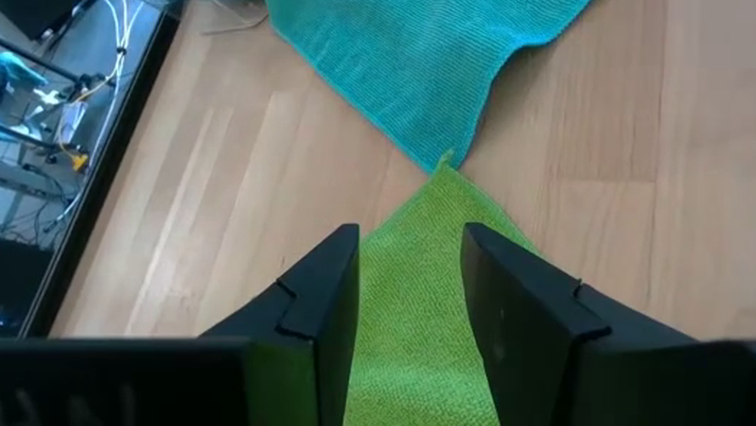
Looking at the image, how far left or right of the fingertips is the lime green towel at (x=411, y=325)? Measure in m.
0.013 metres right
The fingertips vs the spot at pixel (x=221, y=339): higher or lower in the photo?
higher
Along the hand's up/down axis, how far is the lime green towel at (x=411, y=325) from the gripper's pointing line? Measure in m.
0.097 metres down
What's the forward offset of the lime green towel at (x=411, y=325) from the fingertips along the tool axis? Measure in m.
0.096 metres
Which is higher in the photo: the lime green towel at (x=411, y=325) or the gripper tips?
the gripper tips
